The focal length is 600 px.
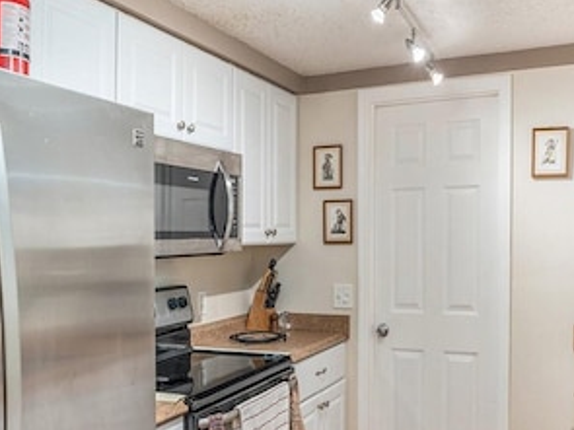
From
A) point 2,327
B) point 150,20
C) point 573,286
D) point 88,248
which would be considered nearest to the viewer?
point 2,327

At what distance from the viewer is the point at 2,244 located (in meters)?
1.21

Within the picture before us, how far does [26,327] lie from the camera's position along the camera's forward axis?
4.25 ft

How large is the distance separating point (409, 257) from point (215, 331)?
3.48 feet

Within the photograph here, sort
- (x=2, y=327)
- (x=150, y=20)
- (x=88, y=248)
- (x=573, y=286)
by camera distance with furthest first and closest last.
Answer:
(x=573, y=286), (x=150, y=20), (x=88, y=248), (x=2, y=327)

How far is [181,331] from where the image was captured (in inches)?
96.0

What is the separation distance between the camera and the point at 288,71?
3.21 meters

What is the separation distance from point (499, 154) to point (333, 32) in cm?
100

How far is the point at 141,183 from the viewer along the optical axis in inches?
64.5

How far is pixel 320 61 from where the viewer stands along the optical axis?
3.06 meters

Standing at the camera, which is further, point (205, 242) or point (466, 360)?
point (466, 360)

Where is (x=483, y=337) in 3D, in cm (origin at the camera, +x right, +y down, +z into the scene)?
(98, 61, 286)

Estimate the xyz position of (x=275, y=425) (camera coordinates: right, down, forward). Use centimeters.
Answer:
(-4, 79, 223)

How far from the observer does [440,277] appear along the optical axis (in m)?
2.97

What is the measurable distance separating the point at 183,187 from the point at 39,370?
3.45 ft

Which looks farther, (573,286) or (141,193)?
(573,286)

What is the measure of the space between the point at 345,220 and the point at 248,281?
634mm

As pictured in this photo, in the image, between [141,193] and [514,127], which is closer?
[141,193]

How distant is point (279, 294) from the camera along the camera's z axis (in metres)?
3.34

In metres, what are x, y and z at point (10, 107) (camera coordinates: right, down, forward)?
(-0.55, -0.21, 1.29)

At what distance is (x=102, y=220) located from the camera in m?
1.50

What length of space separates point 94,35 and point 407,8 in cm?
115

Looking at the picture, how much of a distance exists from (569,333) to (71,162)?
230 centimetres
